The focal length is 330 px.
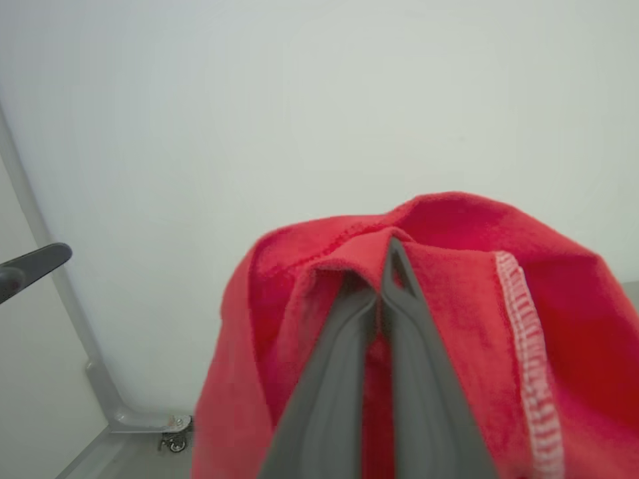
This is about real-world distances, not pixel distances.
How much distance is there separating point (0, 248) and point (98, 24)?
46.0 cm

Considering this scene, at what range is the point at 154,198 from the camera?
683 mm

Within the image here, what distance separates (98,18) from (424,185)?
2.038ft

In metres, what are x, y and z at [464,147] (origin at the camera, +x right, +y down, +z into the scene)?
(0.234, -0.150, 0.505)

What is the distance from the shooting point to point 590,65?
420mm

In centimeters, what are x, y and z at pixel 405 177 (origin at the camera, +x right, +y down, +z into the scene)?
(14.8, -10.6, 54.7)

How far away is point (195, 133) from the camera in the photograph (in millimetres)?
617

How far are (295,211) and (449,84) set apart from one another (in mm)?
335

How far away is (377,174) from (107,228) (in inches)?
22.32

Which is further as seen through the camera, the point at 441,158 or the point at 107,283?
the point at 107,283

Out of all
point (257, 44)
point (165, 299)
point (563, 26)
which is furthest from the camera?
point (165, 299)

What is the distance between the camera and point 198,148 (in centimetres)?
62.6

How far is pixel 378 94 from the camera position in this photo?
514 millimetres

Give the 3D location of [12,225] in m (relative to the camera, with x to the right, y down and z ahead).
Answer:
(-0.607, -0.029, 0.716)

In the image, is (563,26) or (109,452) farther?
(109,452)

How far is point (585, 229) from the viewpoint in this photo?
19.47 inches

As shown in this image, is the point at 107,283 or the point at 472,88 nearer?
the point at 472,88

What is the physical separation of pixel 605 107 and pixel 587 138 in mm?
49

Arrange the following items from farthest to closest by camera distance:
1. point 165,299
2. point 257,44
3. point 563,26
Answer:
point 165,299, point 257,44, point 563,26

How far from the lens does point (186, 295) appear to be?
29.15 inches

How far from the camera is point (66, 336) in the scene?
781 mm

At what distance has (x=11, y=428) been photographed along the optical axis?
654 mm

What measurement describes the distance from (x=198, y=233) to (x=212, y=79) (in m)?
0.284
